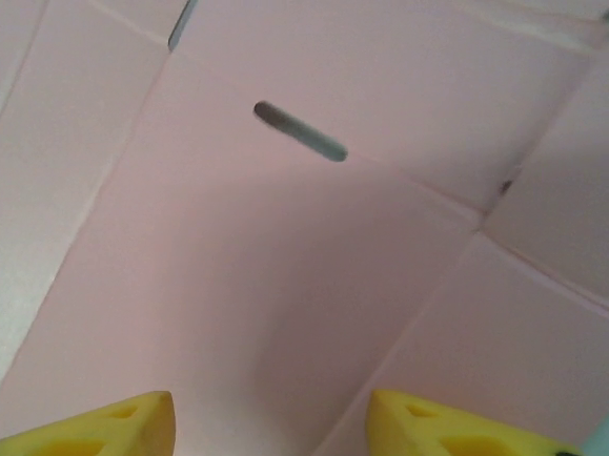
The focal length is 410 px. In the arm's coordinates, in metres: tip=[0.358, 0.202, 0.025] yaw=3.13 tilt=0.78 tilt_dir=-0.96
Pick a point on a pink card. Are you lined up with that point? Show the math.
Pink card: pixel (252, 264)
Spot straight below the gripper: (302, 398)
Gap right in the picture ≈ -0.015 m
Gap up in the picture ≈ 0.036 m
Picture right, in the arm's axes = (cos(yaw), sin(yaw)) = (cos(3.13), sin(3.13)) = (-1.000, 0.012)
Picture up, in the arm's axes = (-sin(yaw), cos(yaw)) = (-0.012, -1.000)
Move = gap right × picture right + gap up × picture up = -0.015 × (-1.000, 0.012) + 0.036 × (-0.012, -1.000) = (0.015, -0.036) m
Target = tip + move = (0.358, 0.202) + (0.015, -0.036) = (0.373, 0.166) m
Distance to move = √(0.015² + (-0.036)²) = 0.039 m
Lined up (within 0.02 m)? 0.039 ≥ 0.02, so no
